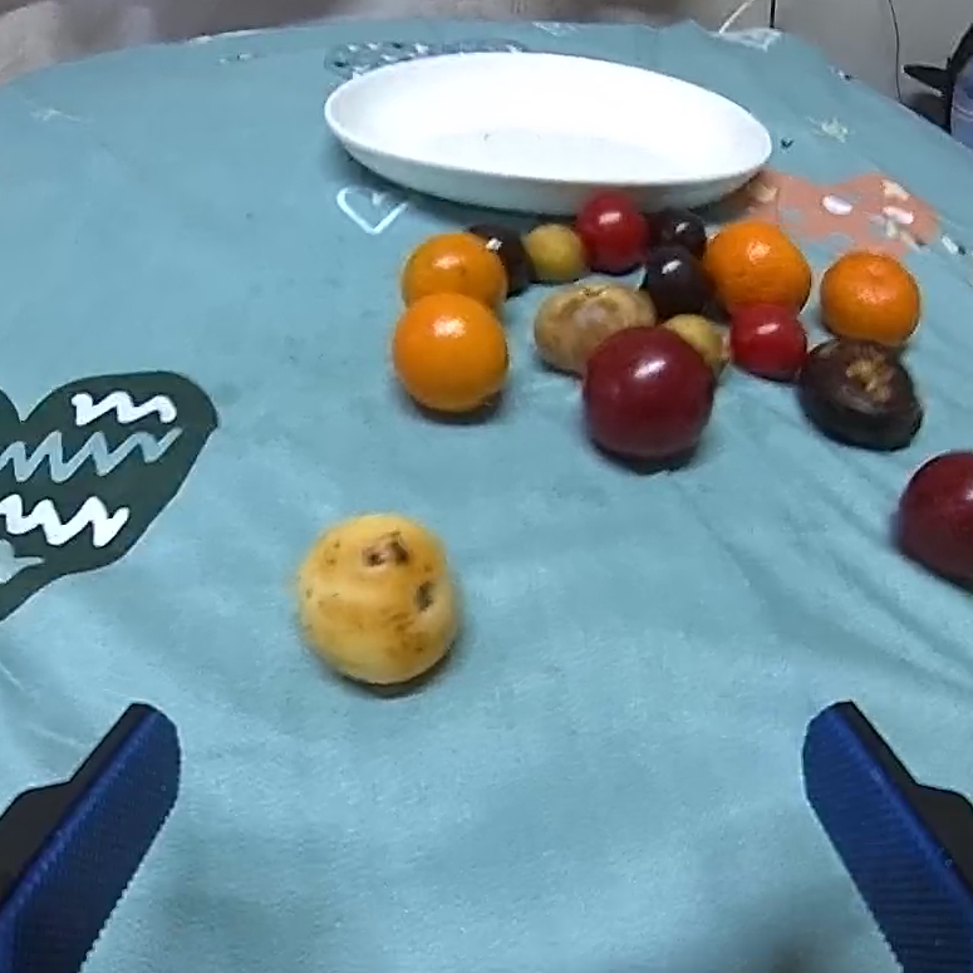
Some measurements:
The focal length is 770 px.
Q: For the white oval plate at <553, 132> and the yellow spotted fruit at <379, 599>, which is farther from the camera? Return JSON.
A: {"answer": "white oval plate"}
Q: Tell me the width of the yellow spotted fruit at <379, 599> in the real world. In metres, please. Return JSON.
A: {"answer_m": 0.037}
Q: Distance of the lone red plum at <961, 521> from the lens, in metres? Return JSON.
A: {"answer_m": 0.189}
